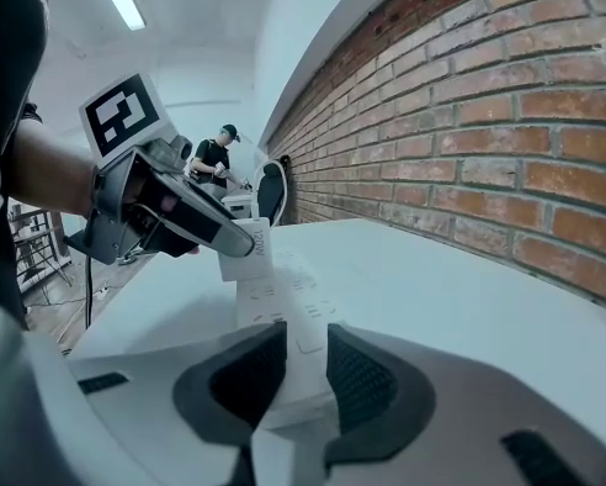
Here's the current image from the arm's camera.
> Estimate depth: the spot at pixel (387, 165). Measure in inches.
19.2 inches
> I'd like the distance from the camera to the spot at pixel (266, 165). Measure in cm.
161.5 centimeters
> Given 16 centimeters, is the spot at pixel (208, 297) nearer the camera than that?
No
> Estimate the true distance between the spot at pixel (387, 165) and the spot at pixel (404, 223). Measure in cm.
17.7 centimeters
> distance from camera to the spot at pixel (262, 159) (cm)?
258.5 centimeters
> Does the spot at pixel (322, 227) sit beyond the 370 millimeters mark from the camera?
Yes
